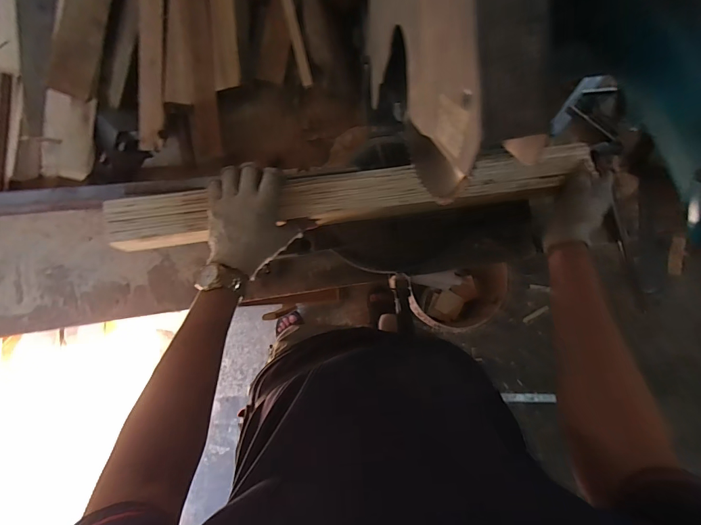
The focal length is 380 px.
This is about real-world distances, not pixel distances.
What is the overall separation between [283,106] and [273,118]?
0.026 metres

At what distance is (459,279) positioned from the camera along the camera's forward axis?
3.699 feet

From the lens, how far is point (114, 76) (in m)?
0.558

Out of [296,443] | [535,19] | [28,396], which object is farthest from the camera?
[28,396]

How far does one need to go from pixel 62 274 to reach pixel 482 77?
0.665 meters

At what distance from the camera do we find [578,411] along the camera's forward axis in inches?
16.49

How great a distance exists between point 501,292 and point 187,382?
946 mm

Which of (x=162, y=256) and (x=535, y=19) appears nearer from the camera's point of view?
(x=535, y=19)

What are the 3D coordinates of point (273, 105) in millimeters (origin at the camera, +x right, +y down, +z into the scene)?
(-128, -259, 630)

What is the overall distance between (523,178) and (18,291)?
788 millimetres

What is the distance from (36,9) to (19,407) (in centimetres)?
137.0

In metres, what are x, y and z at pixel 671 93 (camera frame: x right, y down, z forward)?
(0.160, -0.084, 0.190)

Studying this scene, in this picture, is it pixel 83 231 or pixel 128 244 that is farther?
pixel 83 231

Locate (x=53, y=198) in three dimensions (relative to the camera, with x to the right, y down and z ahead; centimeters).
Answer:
(-43.7, -9.4, 56.4)

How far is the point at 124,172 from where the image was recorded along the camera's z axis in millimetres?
597

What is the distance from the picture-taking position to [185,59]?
1.849 feet

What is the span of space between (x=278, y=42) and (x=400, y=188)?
32.1 cm

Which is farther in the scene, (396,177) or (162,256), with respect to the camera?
(162,256)

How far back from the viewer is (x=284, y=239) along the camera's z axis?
53.3 centimetres

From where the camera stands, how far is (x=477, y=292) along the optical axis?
3.755ft

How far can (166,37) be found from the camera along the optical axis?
1.836 ft

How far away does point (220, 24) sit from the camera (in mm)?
567

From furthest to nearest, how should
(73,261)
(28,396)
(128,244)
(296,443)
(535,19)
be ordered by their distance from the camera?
(28,396) → (73,261) → (128,244) → (296,443) → (535,19)
